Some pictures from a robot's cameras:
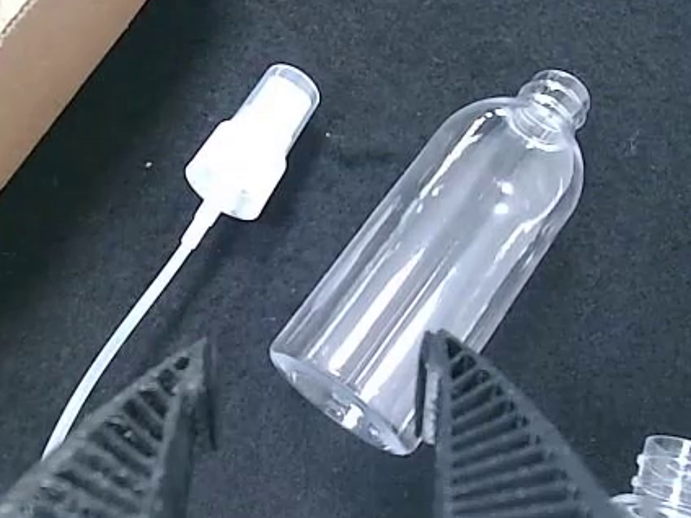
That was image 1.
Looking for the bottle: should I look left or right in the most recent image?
right
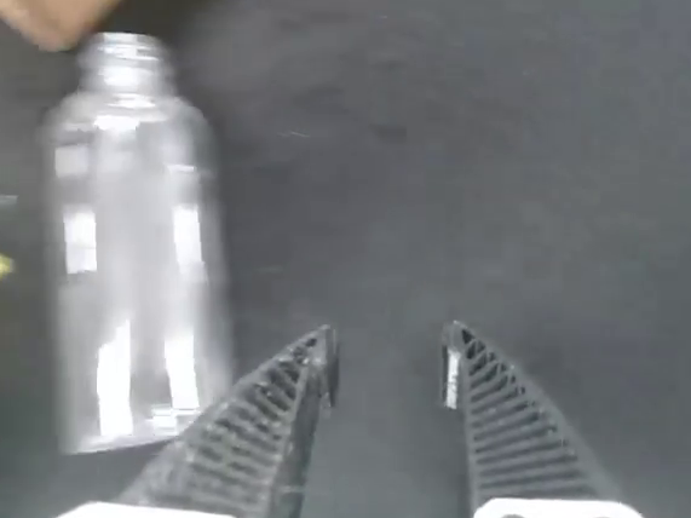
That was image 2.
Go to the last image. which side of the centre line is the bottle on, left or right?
left
